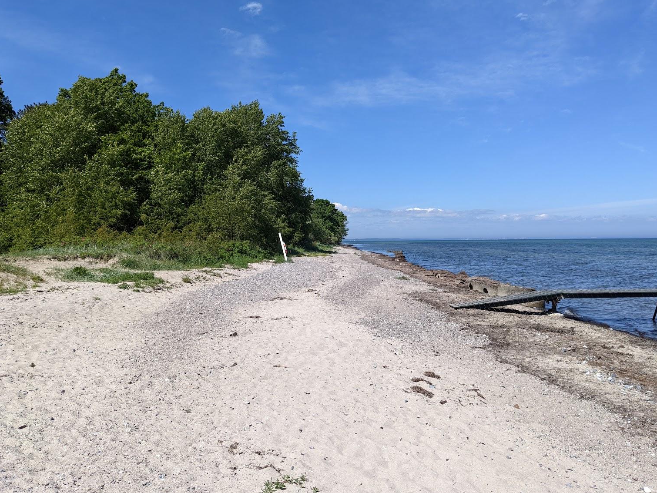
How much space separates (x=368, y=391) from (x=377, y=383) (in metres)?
0.49

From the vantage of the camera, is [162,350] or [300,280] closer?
[162,350]

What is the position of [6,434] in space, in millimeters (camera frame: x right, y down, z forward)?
(-4370, 2549, 4985)

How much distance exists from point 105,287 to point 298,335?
8.69 metres

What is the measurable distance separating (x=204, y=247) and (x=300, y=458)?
23039mm

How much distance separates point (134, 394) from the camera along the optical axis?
667cm

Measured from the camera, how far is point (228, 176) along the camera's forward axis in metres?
34.3

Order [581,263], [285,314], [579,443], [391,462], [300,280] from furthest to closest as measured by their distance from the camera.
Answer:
[581,263] → [300,280] → [285,314] → [579,443] → [391,462]

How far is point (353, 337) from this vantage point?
10.5 meters

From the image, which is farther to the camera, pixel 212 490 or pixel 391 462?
pixel 391 462

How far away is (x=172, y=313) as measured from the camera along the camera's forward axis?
12517 millimetres

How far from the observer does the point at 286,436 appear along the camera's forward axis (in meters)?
5.59

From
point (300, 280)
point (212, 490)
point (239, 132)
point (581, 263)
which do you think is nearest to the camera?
point (212, 490)

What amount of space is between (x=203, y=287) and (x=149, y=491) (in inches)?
557

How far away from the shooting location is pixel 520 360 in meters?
10.6

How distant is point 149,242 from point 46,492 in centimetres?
2156

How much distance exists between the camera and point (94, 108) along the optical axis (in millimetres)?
32319

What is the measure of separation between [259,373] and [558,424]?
601 cm

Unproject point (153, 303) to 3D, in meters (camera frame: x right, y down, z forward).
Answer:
(-6.58, 2.14, 13.77)

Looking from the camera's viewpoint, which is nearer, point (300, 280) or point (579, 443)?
point (579, 443)

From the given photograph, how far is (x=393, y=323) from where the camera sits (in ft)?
44.6

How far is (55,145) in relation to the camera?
29.3 m

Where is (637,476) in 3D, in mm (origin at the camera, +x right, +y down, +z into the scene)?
(4742, 3527, 5514)
